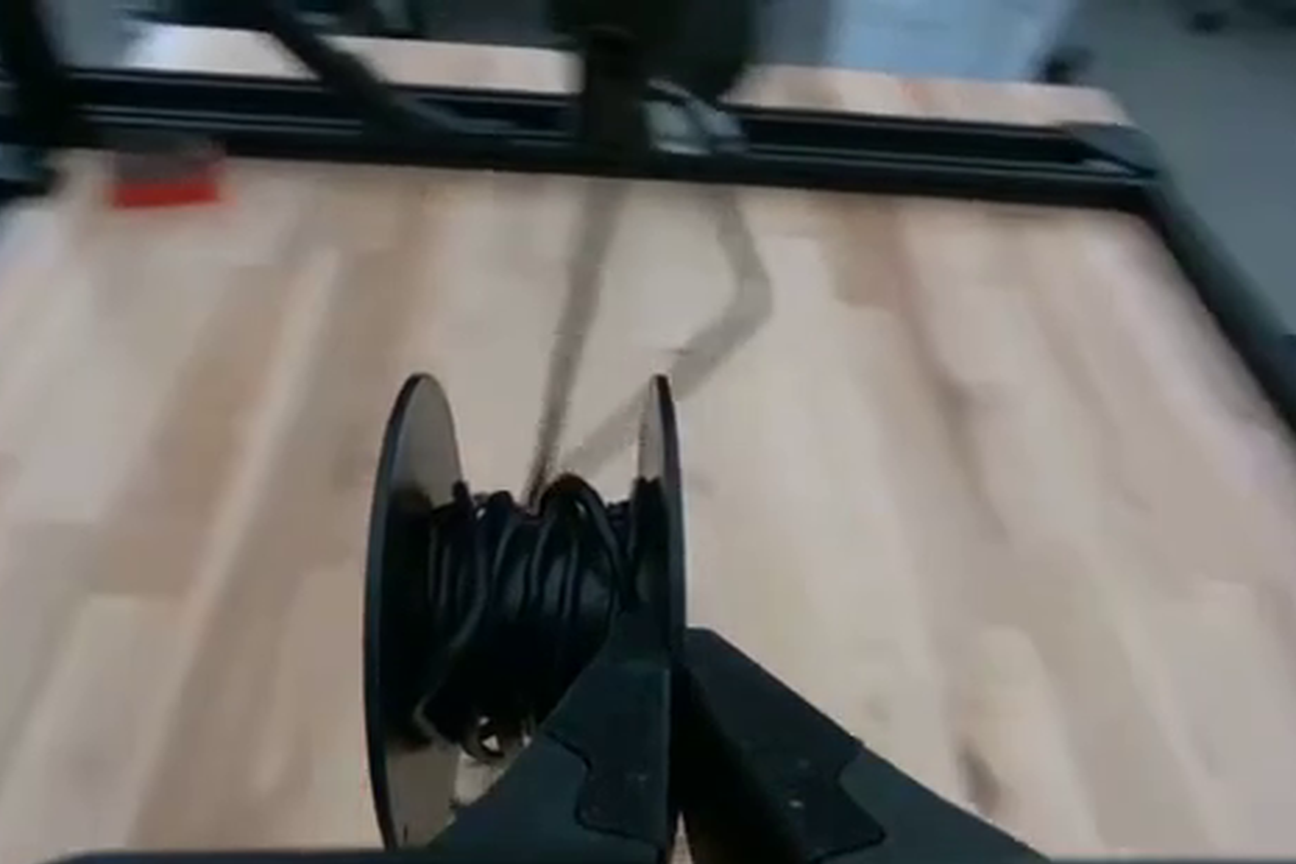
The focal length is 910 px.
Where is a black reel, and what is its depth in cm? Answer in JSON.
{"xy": [505, 581], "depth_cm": 12.3}
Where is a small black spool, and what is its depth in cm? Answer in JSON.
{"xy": [419, 491], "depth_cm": 12.8}
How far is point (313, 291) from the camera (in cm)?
50.2
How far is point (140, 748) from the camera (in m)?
0.33
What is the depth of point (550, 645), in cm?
11.9
